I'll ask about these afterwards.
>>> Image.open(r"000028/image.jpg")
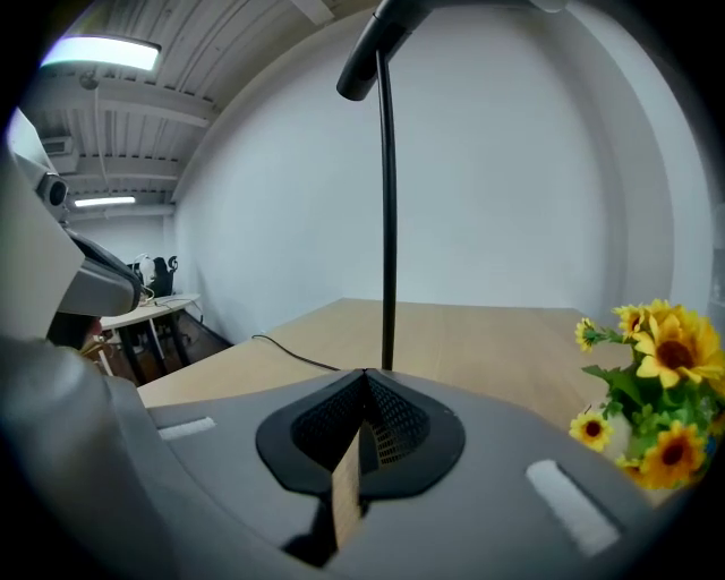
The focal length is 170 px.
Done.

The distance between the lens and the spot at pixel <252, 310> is 1244mm.
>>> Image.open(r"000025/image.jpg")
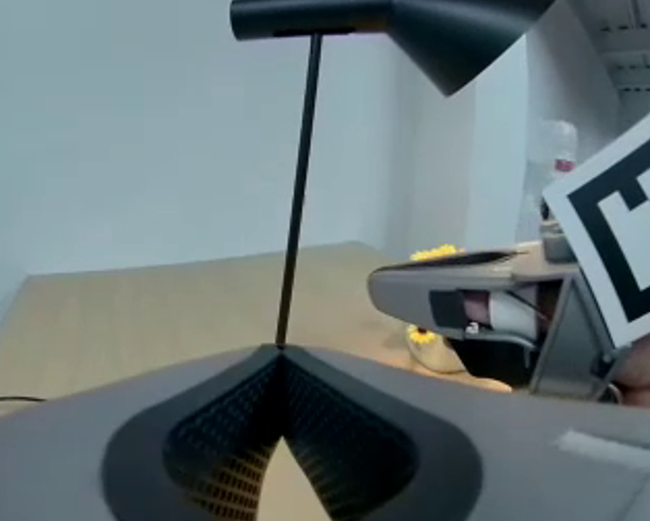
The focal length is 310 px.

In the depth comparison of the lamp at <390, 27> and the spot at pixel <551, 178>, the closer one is the lamp at <390, 27>.
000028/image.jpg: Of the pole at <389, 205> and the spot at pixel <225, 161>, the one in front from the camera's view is the pole at <389, 205>.
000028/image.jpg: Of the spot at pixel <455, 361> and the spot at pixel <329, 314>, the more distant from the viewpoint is the spot at pixel <329, 314>.
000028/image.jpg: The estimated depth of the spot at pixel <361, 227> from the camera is 702mm.
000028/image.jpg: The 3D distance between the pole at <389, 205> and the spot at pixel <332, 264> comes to 704mm.
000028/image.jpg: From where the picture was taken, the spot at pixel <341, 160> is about 678mm away.
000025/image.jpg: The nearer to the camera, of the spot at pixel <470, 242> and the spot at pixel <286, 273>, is the spot at pixel <286, 273>.
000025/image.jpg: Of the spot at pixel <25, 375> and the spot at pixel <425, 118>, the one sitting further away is the spot at pixel <425, 118>.
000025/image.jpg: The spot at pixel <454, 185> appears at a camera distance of 1078mm.
